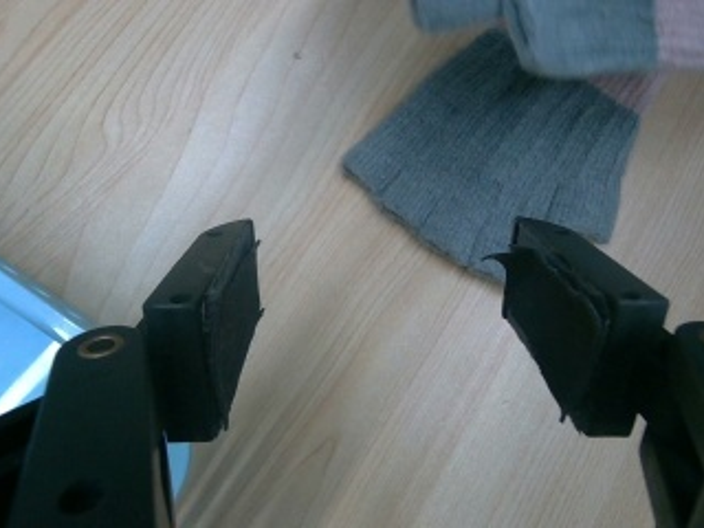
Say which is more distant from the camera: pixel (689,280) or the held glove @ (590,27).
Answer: pixel (689,280)
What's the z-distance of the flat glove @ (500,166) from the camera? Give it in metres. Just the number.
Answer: 0.219
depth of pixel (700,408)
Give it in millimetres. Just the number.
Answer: 61
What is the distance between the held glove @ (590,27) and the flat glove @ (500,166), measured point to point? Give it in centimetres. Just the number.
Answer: 7.4
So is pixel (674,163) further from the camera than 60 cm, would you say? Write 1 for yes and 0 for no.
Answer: 0
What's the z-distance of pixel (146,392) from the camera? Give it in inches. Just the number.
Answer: 2.5
